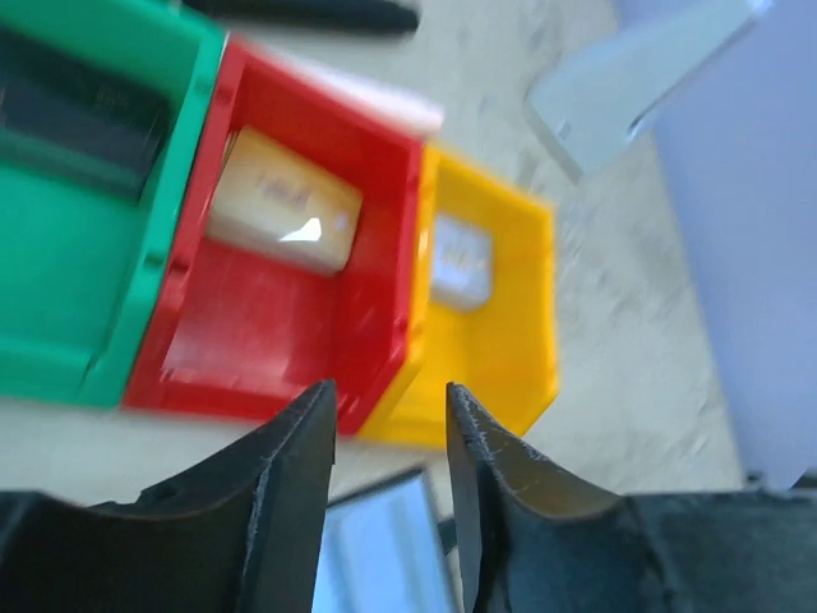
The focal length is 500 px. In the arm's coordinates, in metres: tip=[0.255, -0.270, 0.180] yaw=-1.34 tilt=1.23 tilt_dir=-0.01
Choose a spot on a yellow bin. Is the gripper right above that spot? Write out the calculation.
Yellow bin: at (494, 350)
Going straight down, the gripper lands at: (233, 429)
Gap right in the image ≈ 0.174 m
Gap up in the image ≈ 0.064 m
Image right, in the arm's axes = (cos(yaw), sin(yaw)) = (cos(-1.34), sin(-1.34)) = (0.229, -0.973)
Image up, in the arm's axes = (-sin(yaw), cos(yaw)) = (0.973, 0.229)
Move = gap right × image right + gap up × image up = 0.174 × (0.229, -0.973) + 0.064 × (0.973, 0.229) = (0.102, -0.155) m
New position = tip + move = (0.255, -0.270) + (0.102, -0.155) = (0.357, -0.425) m
Length of the move = √(0.102² + (-0.155)²) = 0.186 m
Lined up (within 0.02 m)? 0.186 ≥ 0.02, so no
